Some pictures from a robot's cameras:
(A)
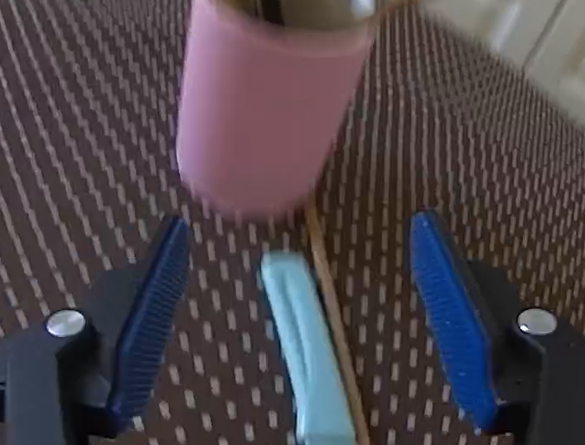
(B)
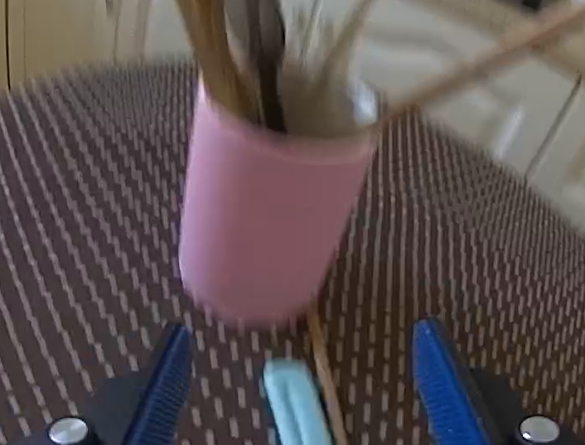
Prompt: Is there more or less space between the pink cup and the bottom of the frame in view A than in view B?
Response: More.

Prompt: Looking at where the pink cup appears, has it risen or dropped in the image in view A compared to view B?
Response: Risen.

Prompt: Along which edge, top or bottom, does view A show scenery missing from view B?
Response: Bottom.

